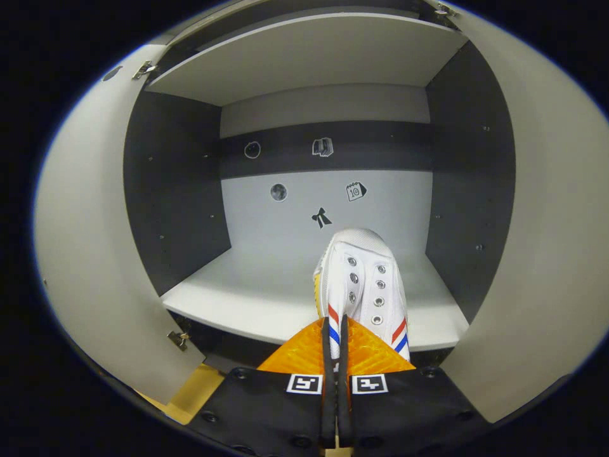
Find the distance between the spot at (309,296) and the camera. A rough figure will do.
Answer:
It's about 30 cm away.
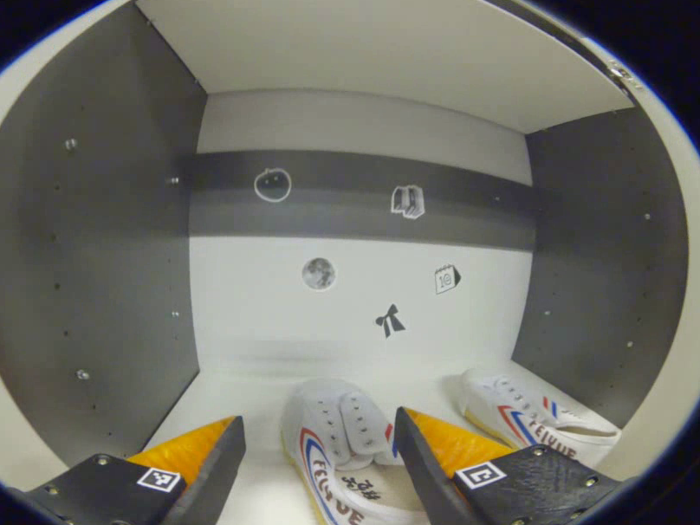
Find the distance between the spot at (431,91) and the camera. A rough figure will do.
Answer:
It's about 32 cm away.
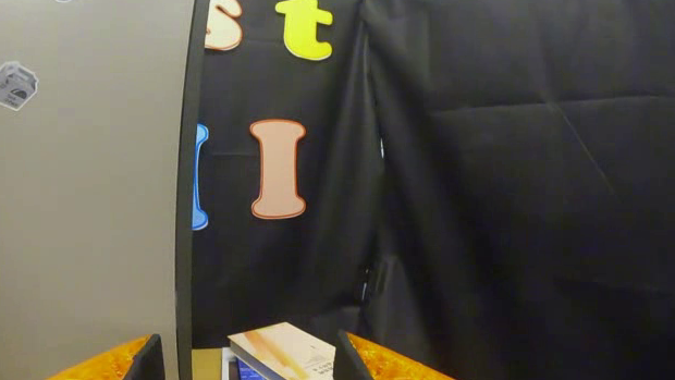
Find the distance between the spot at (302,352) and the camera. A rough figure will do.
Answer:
It's about 68 cm away.
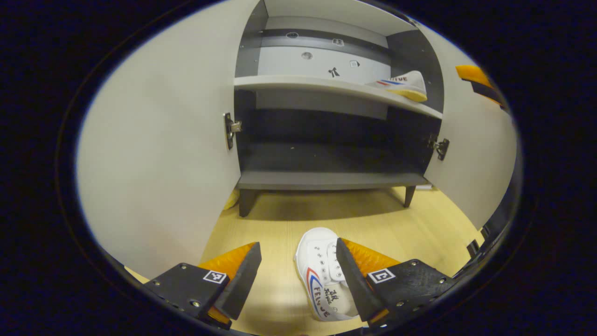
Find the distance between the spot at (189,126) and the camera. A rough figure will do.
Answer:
It's about 11 cm away.
